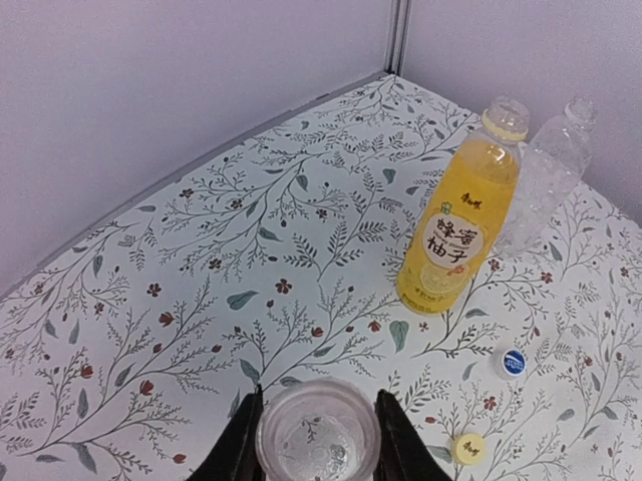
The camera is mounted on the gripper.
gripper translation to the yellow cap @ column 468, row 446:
0.128 metres right, 0.176 metres down, 0.073 metres forward
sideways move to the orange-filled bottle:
0.100 metres right
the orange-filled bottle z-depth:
0.229 metres
